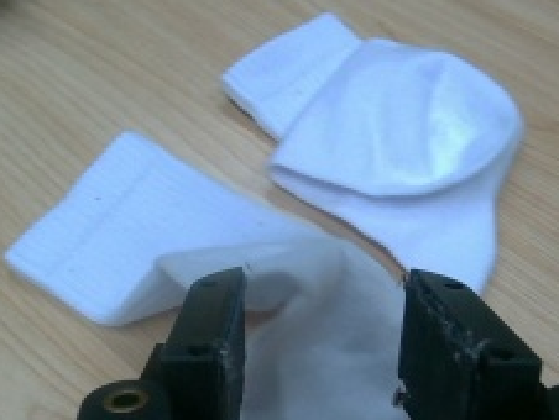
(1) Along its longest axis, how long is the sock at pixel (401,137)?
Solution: 11.5 centimetres
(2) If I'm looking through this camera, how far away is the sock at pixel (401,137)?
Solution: 20.0 centimetres
